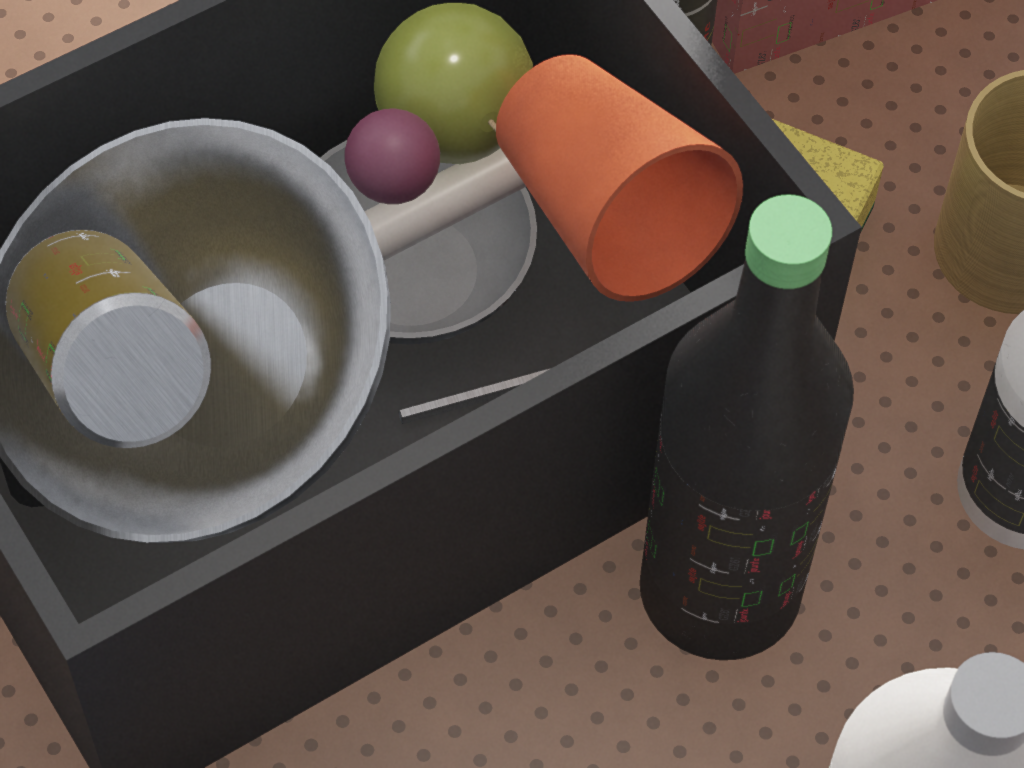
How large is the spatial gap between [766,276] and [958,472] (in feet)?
1.05

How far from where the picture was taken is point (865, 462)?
4.064 ft

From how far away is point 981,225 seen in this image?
1235 mm

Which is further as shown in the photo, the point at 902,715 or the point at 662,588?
the point at 662,588

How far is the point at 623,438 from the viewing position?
3.722ft

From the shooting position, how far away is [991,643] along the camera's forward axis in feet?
3.91

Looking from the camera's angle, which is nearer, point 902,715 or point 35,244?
point 902,715

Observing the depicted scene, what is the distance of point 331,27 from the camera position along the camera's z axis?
4.004 ft

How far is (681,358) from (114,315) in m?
0.23

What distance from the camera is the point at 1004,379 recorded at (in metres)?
1.13

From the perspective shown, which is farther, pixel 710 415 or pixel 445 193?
pixel 445 193

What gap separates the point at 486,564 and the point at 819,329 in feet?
0.74

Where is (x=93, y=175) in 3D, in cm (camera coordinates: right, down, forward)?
(-18.7, -9.3, 115.7)

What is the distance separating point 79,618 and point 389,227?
230mm

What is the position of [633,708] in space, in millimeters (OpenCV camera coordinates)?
(55, 147, 1173)

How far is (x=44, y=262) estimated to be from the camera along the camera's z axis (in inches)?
44.15

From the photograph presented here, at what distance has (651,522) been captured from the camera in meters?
1.13

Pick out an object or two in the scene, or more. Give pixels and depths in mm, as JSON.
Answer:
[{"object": "bowl", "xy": [257, 311], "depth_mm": 1172}]
